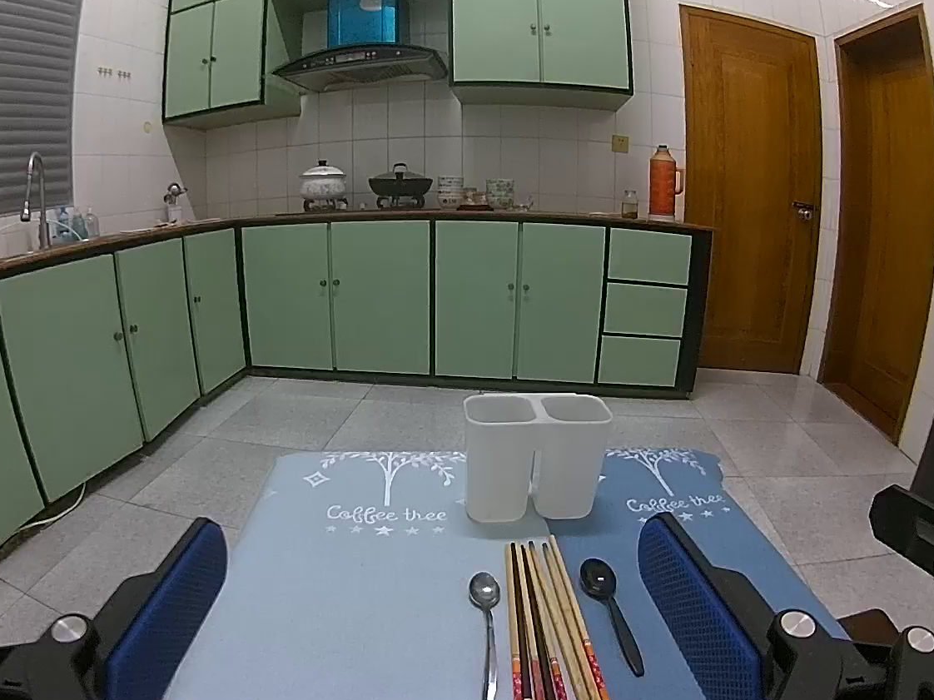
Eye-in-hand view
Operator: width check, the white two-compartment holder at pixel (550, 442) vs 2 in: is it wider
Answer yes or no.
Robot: yes
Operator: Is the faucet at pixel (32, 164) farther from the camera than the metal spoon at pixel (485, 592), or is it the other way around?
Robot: the faucet
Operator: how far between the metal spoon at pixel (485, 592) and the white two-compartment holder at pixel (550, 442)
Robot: 6.4 in
